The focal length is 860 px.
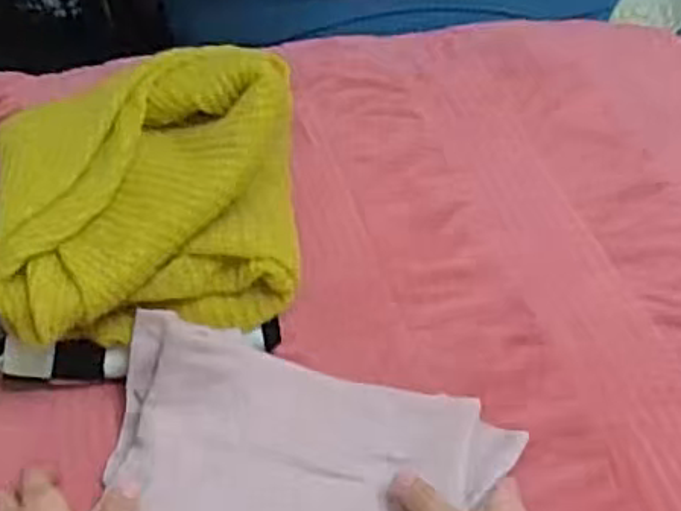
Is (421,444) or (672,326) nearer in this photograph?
(421,444)

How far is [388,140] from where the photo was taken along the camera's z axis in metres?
0.79

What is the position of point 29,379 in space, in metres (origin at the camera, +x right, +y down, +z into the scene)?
(-0.226, 0.090, 0.618)

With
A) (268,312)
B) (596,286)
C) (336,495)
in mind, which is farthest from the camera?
(596,286)

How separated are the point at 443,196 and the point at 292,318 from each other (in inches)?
6.94

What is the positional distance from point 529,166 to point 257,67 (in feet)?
0.94

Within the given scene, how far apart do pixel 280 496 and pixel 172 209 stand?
20.5 centimetres

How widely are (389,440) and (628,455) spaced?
0.567 feet

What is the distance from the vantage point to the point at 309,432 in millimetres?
589

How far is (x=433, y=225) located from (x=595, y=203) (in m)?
0.15

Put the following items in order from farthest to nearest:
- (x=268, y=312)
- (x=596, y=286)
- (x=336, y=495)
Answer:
(x=596, y=286)
(x=268, y=312)
(x=336, y=495)

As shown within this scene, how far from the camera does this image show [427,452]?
587 millimetres

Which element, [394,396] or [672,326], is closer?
[394,396]

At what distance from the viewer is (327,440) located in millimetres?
587

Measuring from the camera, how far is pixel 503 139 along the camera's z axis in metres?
0.80

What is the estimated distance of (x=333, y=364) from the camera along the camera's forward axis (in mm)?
661

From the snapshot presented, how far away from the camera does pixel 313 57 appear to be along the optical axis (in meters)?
0.88

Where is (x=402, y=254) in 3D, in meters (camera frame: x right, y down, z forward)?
(0.051, -0.001, 0.721)

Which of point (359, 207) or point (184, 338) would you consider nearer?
point (184, 338)

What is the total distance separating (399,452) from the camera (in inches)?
23.07

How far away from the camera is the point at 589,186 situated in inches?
30.39

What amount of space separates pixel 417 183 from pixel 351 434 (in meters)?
0.26

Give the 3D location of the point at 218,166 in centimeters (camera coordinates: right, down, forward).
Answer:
(-8.7, -6.3, 60.8)
